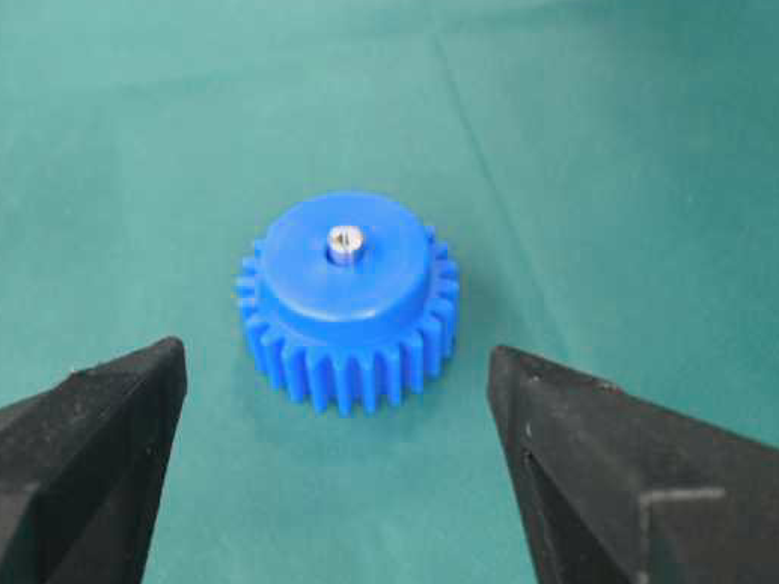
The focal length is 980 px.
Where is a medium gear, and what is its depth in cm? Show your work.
Pixel: (348, 285)
Edge pixels: (348, 193), (348, 413)
Apparent size = 413 − 193 = 220 px
Real size ≈ 8.0 cm
Depth = focal length × real size / apparent size = 980 × 8.0 / 220 = 35.6 cm
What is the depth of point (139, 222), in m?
0.413
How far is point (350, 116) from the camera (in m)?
0.445
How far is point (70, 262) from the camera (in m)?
0.402
